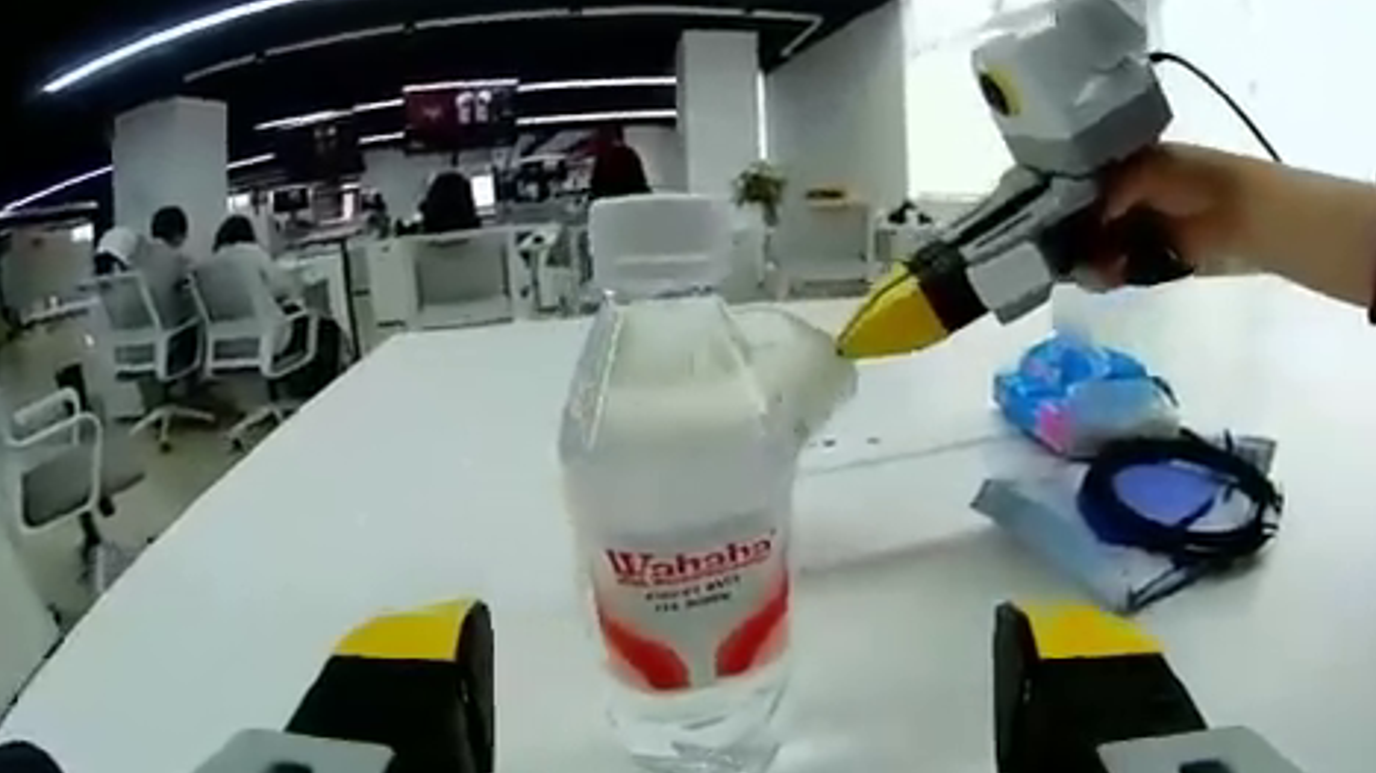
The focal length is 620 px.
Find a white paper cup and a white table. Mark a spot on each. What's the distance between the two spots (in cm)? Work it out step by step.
White paper cup: pixel (795, 377), depth ≈ 27.8 cm
White table: pixel (271, 518), depth ≈ 29.8 cm
Difference across the image ≈ 35.1 cm
Depth difference = 29.8 - 27.8 = 2.0 cm
Distance = √(difference across the image² + depth difference²) = √(35.1² + 2.0²) = 35.2 cm
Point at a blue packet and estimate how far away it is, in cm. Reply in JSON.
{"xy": [1080, 395], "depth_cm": 35.5}
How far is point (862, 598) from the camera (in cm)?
26.3
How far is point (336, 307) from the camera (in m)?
3.121
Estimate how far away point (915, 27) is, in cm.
467.1
